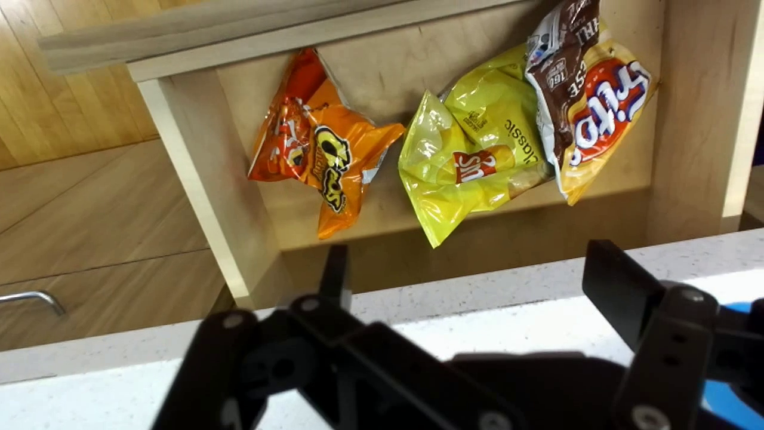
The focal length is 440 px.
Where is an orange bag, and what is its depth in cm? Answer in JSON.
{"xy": [322, 147], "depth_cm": 31.1}
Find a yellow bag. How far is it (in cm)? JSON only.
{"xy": [470, 163], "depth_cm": 32.3}
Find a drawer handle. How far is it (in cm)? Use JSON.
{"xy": [30, 294], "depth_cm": 40.2}
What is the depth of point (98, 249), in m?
0.52
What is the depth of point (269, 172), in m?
0.34
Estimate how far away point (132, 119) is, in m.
1.07
